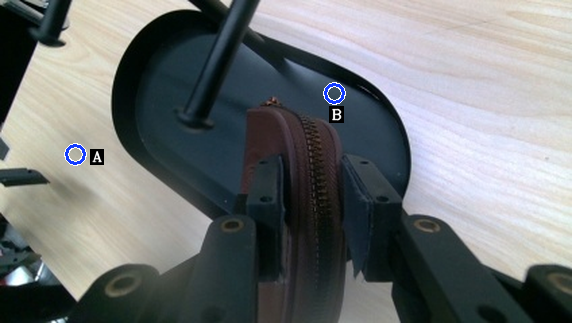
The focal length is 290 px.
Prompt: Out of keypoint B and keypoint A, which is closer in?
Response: keypoint B

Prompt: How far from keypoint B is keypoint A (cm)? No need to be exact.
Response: 32

